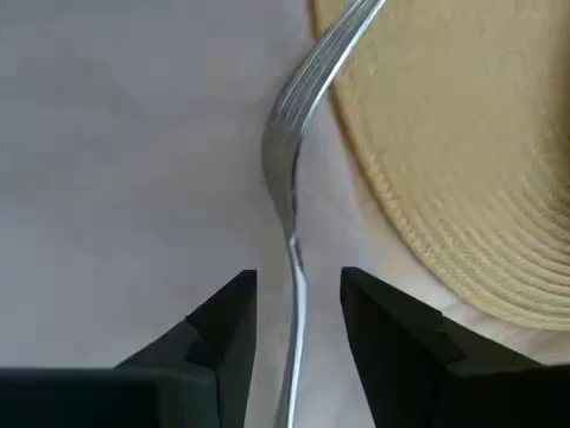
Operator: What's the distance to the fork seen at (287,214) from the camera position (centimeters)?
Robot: 13.6 cm
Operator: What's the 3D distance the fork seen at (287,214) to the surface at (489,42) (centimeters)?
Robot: 10.1 cm
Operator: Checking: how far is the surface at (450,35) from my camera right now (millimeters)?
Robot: 141 mm
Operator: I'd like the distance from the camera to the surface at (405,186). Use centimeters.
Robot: 15.3 cm
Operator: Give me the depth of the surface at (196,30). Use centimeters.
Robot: 10.8 cm
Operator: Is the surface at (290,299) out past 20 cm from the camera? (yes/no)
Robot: no
